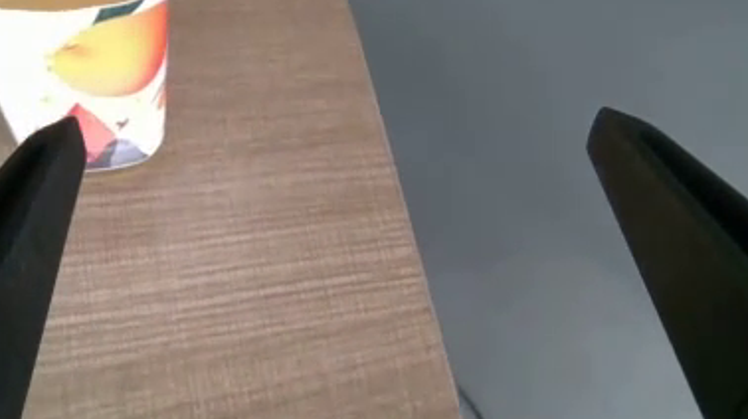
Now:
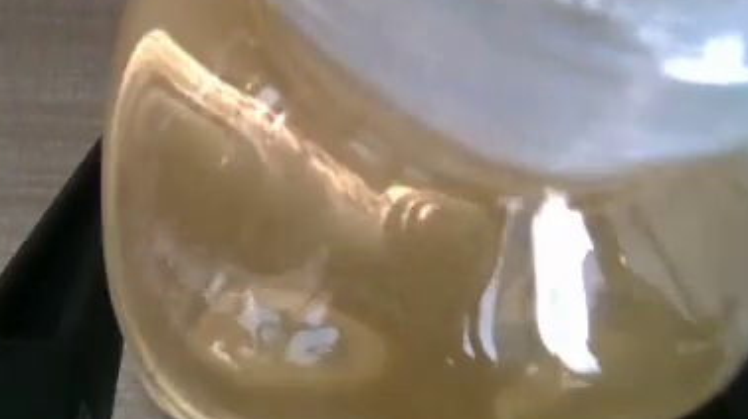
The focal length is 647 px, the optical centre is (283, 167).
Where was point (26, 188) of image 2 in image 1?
out of view
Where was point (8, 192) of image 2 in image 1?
out of view
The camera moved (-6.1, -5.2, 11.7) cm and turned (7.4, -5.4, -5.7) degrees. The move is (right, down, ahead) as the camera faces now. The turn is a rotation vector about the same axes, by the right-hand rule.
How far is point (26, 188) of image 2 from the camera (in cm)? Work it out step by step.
Same point in image 1: out of view, so can't triangulate
Depth ~ 20.2 cm
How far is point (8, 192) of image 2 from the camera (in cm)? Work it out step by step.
Same point in image 1: out of view, so can't triangulate
Depth ~ 20.0 cm
